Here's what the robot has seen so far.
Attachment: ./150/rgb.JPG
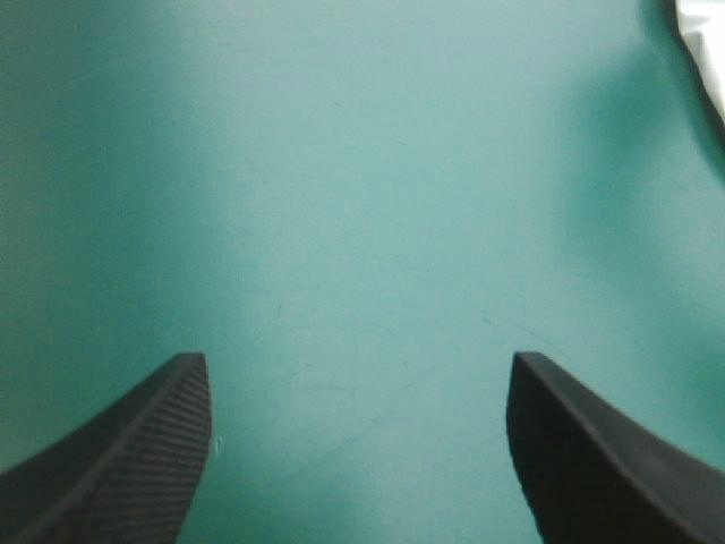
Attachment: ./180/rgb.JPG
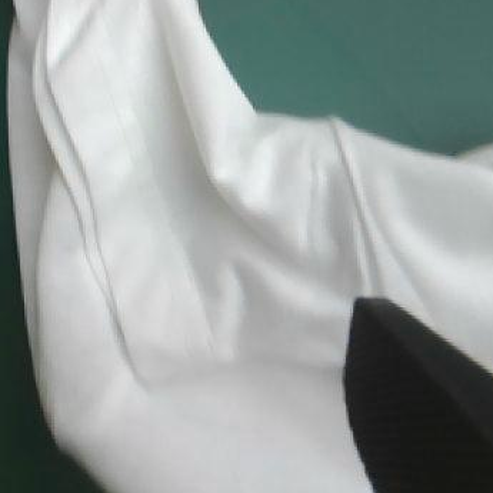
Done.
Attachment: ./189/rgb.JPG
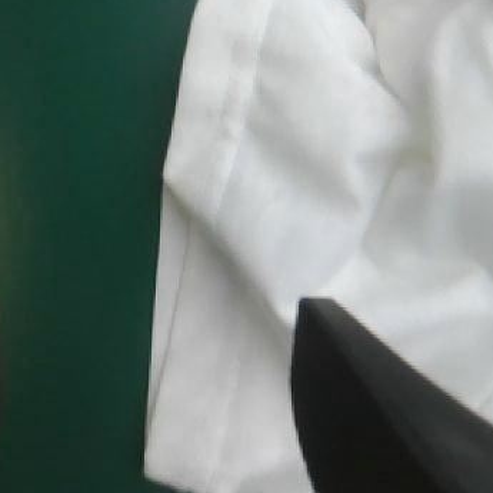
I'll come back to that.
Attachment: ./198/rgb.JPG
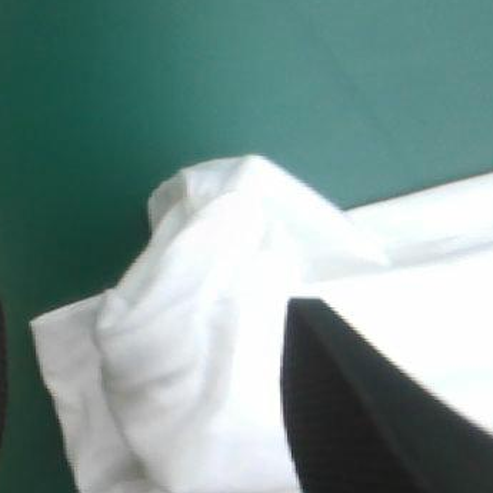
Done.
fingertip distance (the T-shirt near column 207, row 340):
11.3 cm
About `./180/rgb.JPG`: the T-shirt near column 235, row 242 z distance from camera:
23.9 cm
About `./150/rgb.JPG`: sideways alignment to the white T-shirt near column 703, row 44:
25.1 cm right
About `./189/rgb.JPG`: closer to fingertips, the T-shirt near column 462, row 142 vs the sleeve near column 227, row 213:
the sleeve
